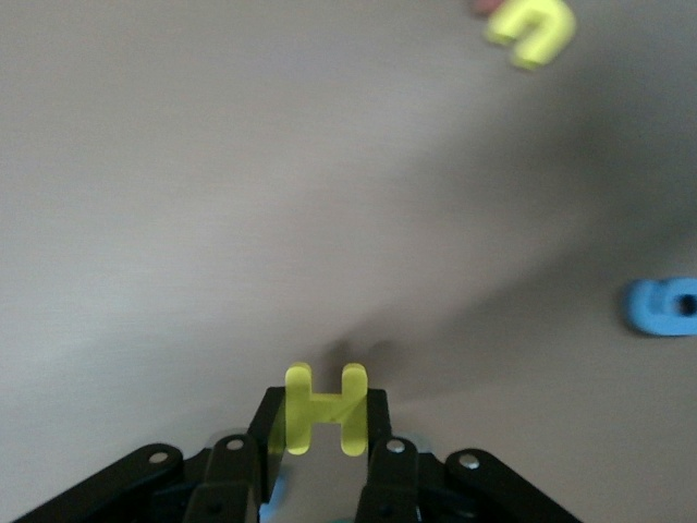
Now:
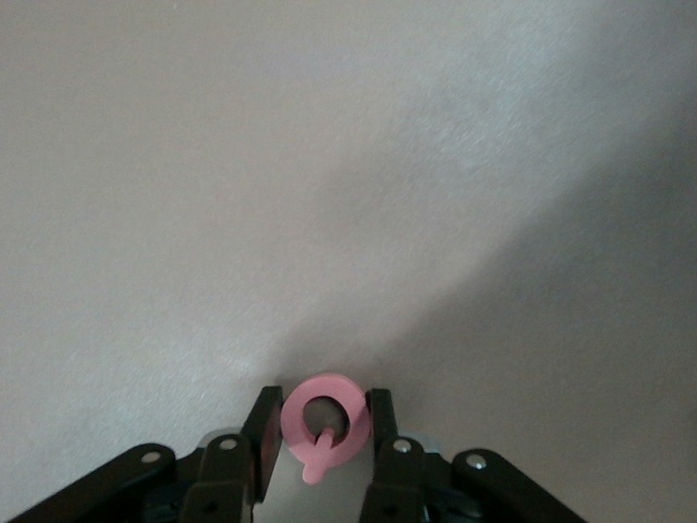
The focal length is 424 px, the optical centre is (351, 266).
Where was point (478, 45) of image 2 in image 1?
[75, 121]
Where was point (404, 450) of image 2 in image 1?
on the gripper
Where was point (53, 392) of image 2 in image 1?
out of view
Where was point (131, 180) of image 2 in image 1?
out of view
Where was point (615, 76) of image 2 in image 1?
[184, 177]
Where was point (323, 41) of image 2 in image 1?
out of view
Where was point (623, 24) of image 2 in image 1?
[200, 133]
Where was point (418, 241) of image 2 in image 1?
out of view
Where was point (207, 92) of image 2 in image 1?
out of view
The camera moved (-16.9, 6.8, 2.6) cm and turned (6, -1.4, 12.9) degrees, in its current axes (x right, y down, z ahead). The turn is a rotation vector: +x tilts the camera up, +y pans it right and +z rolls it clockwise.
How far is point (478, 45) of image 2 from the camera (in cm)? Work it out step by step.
Match in image 1: (75, 121)
Lens distortion: small
Corrected for the turn = (75, 121) rotated by (-6, 1.4, -12.9) degrees = (76, 231)
Shift in x = 76 - 478 = -402 px
Pixels from centre = 76 - 351 = -275 px
Depth = (focal length · move right - pixels from centre · move ahead) / shift = (424 · (-16.9) - (-275) · 2.6) / (-402) = (-7165.6 - (-715)) / (-402) = -6450.6 / (-402) = 16.0 cm
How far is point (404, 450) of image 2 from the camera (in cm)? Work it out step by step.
Match in image 1: it moves with the camera, so can't triangulate
Depth by eye ≈ 11.5 cm
